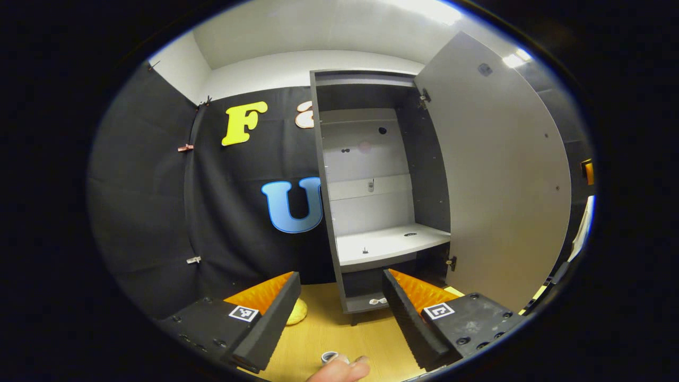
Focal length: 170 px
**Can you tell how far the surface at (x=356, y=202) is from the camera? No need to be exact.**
About 0.70 meters

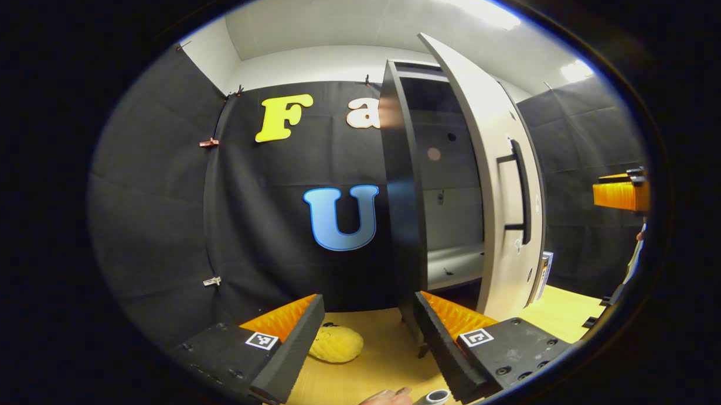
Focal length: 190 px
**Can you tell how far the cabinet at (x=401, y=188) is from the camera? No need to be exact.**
About 0.43 meters

